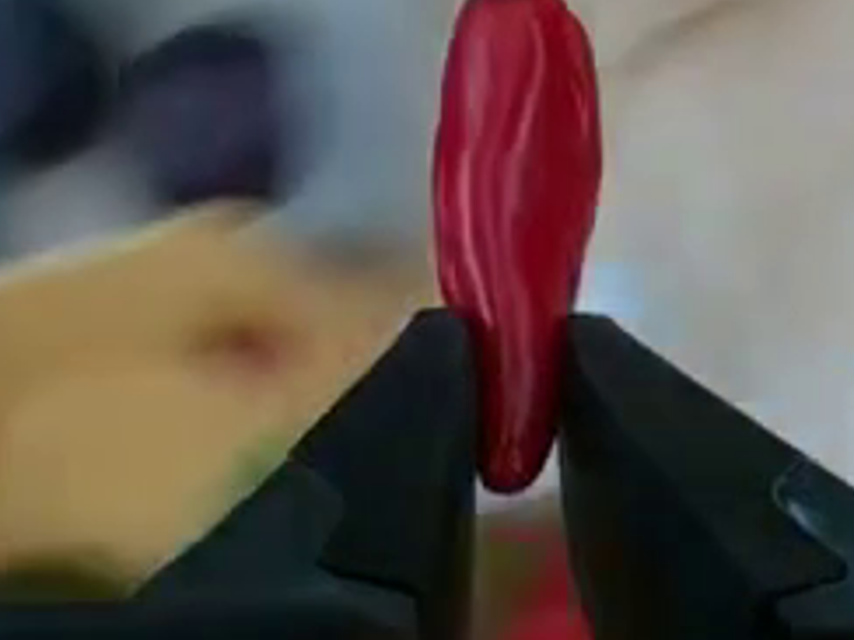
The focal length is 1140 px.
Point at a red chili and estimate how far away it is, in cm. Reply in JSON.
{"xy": [516, 201], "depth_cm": 10.6}
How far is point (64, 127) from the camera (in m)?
0.360
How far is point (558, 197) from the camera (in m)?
0.107
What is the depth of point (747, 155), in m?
0.266
